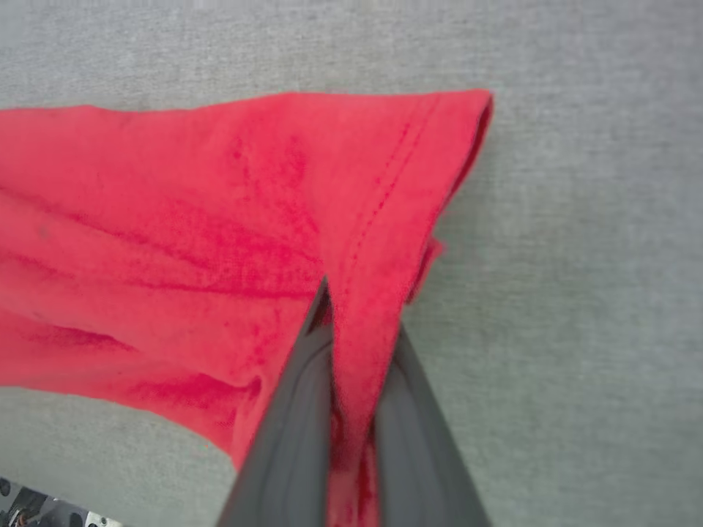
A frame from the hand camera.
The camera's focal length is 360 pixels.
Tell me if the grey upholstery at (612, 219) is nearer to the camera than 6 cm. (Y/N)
N.
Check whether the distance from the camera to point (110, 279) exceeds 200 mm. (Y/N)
N.
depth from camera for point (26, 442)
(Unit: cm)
18 cm.
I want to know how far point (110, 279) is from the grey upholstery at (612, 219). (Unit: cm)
20 cm.
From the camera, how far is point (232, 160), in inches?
5 in.
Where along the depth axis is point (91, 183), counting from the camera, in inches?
6 in.
